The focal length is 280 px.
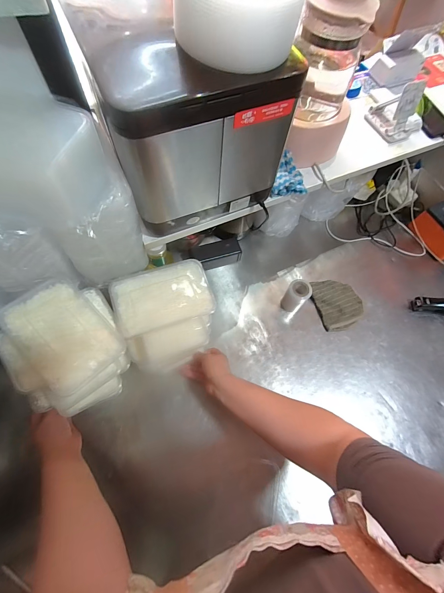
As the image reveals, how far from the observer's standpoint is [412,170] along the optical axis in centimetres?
80.6

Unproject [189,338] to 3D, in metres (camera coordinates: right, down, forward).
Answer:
(-0.058, 0.075, 0.502)

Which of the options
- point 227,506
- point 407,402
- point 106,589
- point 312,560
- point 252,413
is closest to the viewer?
point 312,560

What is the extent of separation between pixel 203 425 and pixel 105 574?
28.8cm

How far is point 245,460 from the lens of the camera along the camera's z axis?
22.07 inches

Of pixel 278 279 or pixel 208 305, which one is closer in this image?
pixel 208 305

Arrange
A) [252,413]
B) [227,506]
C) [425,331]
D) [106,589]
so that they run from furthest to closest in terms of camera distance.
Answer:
[425,331] > [227,506] > [252,413] > [106,589]

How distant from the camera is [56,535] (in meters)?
0.34

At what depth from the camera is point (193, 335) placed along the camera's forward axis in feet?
1.65

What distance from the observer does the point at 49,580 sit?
0.30 m

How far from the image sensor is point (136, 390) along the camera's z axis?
1.975 ft

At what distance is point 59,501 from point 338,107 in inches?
31.56

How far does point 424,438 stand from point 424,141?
66.9 cm

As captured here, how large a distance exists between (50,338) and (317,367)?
54.5cm

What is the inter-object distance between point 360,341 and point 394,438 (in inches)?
8.42

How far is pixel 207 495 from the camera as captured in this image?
0.53 m

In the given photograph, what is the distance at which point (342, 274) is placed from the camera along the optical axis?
29.49 inches

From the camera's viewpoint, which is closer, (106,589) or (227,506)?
(106,589)

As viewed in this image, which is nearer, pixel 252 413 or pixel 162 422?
pixel 252 413

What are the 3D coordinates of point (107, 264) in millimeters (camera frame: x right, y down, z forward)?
(-190, -53, 463)

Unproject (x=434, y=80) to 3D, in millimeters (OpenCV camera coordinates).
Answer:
(569, -578, 744)

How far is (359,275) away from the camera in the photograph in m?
0.75

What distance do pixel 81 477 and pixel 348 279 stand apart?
0.72 m
